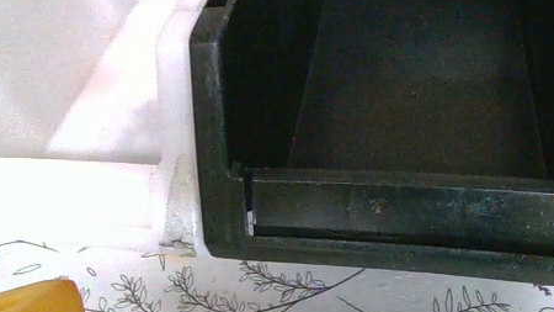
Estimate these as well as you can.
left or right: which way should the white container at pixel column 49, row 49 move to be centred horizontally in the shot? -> right
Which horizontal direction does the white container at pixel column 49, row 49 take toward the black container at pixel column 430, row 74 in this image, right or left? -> right
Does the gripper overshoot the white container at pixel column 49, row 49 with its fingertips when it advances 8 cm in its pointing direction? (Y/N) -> N
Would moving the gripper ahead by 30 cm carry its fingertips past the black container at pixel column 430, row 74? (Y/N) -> Y
